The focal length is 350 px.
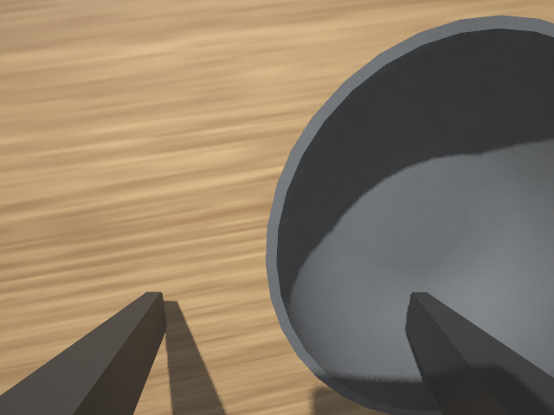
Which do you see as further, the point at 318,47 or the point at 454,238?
the point at 454,238

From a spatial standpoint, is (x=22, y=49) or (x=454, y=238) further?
(x=454, y=238)

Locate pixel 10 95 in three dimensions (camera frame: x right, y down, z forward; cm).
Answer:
(-8.7, -3.7, 11.4)

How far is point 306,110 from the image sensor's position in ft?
0.412

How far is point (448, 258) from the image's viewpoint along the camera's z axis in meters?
0.143

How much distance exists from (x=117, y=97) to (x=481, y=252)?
0.151m

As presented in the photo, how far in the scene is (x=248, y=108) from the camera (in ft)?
0.404

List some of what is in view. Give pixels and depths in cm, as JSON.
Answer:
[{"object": "bowl", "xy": [421, 208], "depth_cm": 13.6}]

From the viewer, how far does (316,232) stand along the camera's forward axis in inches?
5.04

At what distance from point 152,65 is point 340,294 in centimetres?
10.6

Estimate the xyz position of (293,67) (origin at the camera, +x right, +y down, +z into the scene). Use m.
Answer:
(0.006, -0.049, 0.121)

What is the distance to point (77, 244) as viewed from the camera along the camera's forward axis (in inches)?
5.04

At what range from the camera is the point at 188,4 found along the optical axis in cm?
11.3

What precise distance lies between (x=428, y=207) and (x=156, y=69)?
0.112 m

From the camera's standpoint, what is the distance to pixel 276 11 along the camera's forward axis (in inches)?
4.58

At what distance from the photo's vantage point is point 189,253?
0.439 ft

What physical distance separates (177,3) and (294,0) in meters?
0.039
